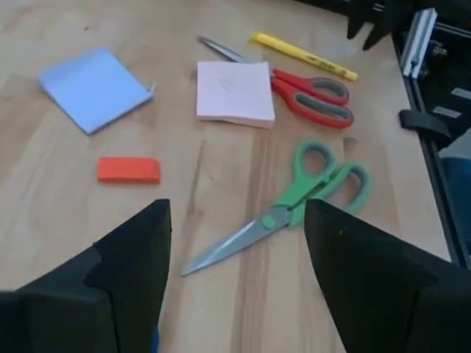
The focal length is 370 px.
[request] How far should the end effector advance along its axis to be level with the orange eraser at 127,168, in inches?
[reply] 6.9 inches
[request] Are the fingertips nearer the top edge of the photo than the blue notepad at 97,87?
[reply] nope
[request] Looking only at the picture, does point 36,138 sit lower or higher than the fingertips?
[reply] higher
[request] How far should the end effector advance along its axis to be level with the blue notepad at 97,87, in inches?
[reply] 9.7 inches
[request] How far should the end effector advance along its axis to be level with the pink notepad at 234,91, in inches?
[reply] 10.6 inches
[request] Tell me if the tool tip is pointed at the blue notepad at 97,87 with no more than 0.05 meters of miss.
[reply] nope
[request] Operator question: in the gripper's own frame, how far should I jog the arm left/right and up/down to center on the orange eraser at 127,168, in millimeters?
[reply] 74 millimeters left, 57 millimeters down
